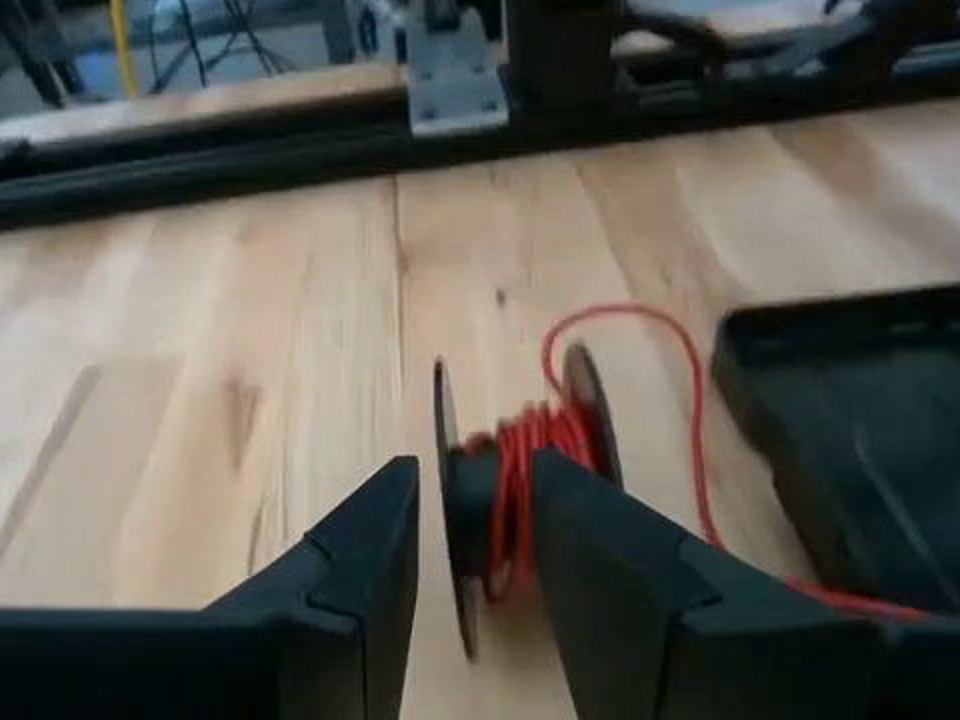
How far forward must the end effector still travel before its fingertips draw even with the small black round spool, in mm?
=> 26 mm.
